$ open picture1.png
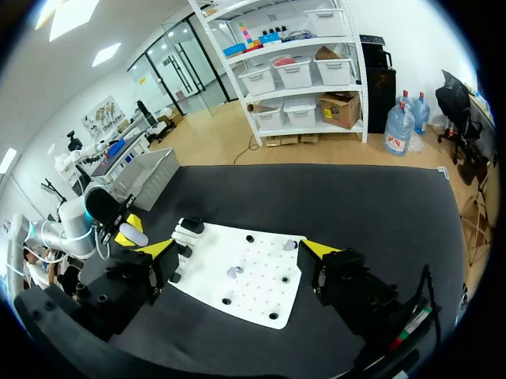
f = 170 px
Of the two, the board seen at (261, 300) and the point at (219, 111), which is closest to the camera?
the board seen at (261, 300)
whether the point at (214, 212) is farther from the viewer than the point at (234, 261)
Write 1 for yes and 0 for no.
1
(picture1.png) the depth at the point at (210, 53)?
about 2.61 m
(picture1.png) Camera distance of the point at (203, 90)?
about 3.22 m
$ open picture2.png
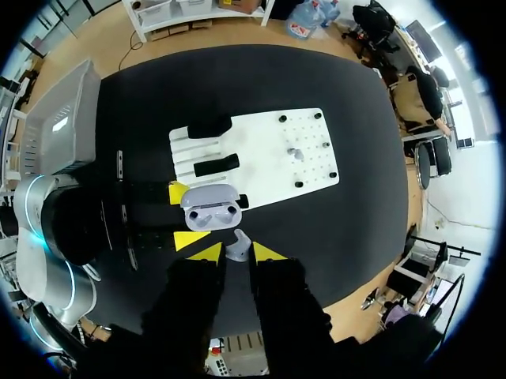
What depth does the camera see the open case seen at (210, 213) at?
about 0.14 m
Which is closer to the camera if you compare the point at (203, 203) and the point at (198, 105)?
the point at (203, 203)
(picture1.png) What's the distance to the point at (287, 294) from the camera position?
about 0.20 m
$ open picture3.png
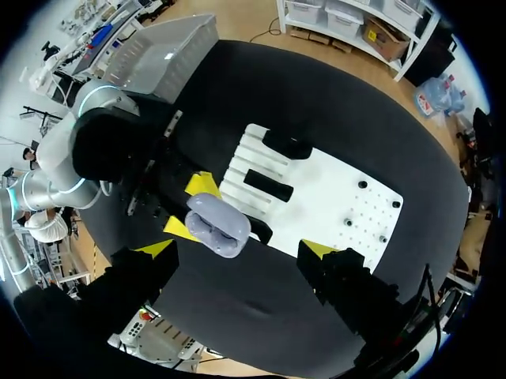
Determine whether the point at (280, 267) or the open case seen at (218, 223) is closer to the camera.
the open case seen at (218, 223)
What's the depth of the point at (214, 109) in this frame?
about 0.28 m
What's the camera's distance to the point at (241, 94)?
about 0.27 m
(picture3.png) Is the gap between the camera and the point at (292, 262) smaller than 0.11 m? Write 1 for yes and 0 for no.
0
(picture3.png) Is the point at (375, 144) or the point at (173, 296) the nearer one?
the point at (375, 144)
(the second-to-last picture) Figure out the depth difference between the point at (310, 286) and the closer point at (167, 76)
about 0.05 m
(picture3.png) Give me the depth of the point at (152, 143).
about 0.14 m
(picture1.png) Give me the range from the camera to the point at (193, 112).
about 3.88 m
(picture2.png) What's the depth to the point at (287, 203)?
about 0.29 m
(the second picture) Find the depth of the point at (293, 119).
about 0.28 m
